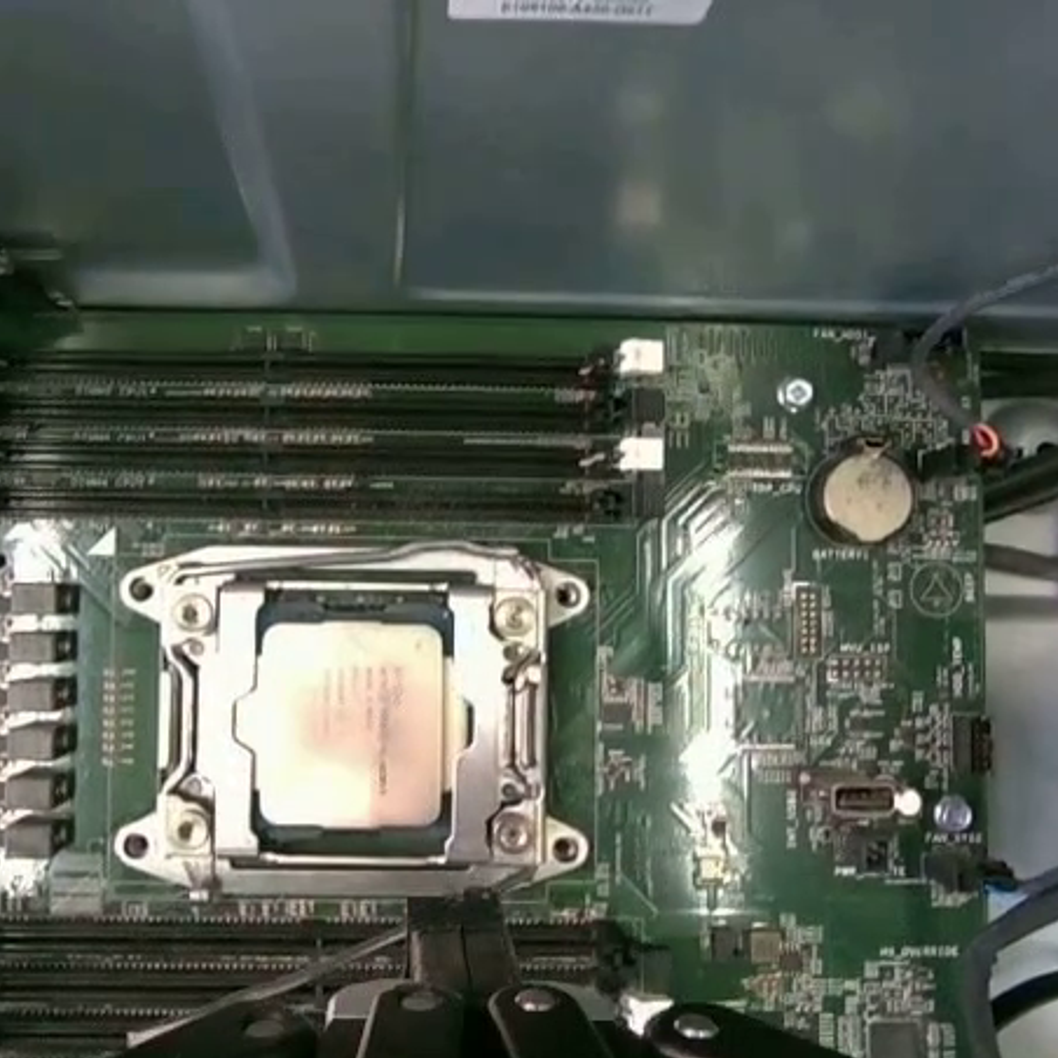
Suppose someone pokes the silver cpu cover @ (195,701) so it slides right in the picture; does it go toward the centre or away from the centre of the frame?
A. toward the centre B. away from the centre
A.

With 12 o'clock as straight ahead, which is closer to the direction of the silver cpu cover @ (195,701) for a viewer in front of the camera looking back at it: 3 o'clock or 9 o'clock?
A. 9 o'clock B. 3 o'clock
B.

